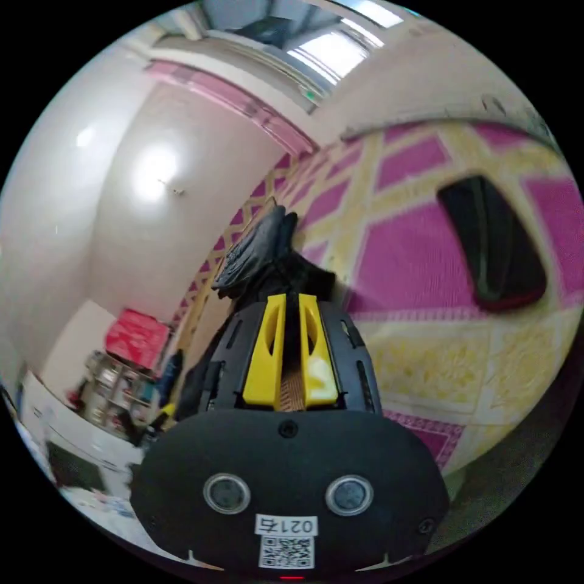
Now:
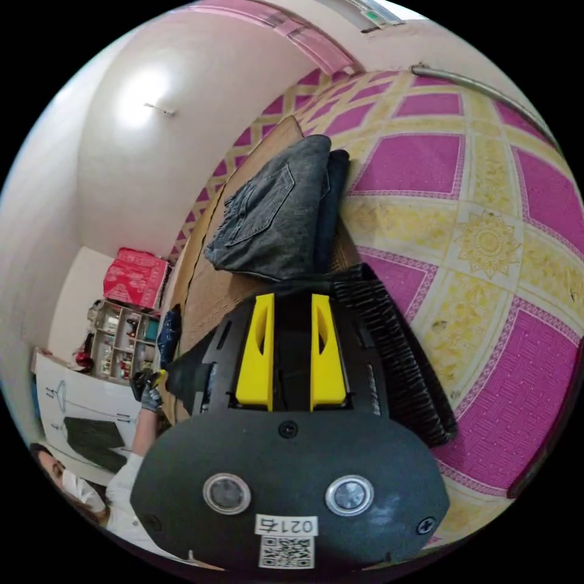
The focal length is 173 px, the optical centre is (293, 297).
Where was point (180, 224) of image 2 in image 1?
[183, 292]
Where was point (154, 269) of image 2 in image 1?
[156, 333]
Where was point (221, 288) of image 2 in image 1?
[224, 319]
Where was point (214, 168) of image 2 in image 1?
[214, 243]
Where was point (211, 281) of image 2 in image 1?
[215, 320]
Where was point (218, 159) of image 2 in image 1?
[217, 235]
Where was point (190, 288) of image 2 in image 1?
[195, 336]
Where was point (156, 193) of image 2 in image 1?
[163, 261]
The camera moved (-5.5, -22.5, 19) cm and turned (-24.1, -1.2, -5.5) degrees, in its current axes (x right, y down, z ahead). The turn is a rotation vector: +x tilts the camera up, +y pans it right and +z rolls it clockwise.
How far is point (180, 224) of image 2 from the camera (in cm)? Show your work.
Same point in image 1: (183, 292)
Lens distortion: too large to triangulate
Depth ≈ 213.8 cm
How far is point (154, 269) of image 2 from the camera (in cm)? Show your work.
Same point in image 1: (156, 333)
Lens distortion: too large to triangulate
Depth ≈ 250.4 cm
